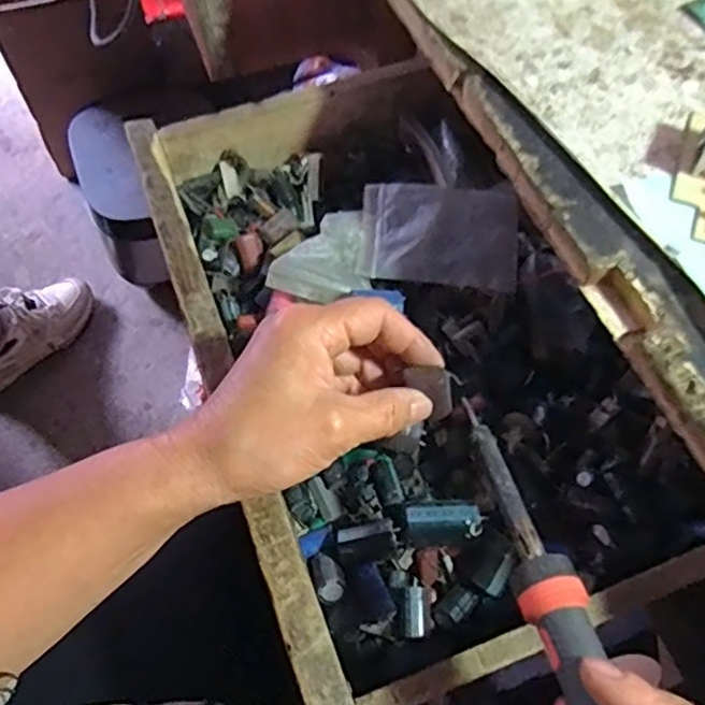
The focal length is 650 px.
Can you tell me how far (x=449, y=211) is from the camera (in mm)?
426

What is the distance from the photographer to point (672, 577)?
31.5 centimetres

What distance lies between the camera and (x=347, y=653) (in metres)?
0.361

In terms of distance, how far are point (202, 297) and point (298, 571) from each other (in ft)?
0.546

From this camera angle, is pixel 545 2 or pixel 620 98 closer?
pixel 620 98

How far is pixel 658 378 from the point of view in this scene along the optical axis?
0.915ft

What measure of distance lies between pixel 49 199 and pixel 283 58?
89.1 cm

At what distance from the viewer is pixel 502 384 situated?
419mm

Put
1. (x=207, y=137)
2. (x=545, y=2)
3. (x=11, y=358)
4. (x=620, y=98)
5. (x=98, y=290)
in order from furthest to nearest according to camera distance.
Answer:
(x=98, y=290)
(x=11, y=358)
(x=207, y=137)
(x=545, y=2)
(x=620, y=98)

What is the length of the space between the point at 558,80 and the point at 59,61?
113.4cm

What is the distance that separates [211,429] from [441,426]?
0.173 meters

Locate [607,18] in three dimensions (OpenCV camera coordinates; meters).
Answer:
(0.149, -0.194, 0.381)

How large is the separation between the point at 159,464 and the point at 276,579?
0.079 m

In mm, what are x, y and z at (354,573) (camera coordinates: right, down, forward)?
(1, 120, 356)

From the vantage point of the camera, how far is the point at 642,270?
29.7cm

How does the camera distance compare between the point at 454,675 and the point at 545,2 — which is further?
the point at 545,2

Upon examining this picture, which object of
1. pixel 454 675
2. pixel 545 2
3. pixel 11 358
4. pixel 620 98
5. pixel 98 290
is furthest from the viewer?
pixel 98 290

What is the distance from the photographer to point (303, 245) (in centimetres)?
41.3

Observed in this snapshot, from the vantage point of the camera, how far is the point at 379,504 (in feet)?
1.251

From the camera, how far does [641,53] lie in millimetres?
365

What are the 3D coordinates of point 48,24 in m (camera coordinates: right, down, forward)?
(-0.530, -0.573, 1.142)

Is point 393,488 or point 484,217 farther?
point 484,217

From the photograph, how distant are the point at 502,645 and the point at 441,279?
0.215m
